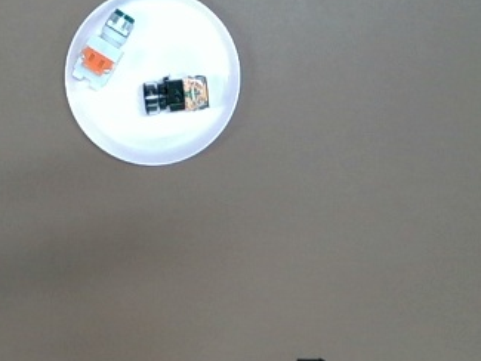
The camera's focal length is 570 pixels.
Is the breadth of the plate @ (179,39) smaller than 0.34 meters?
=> Yep.
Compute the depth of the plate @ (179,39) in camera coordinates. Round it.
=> 61 centimeters.
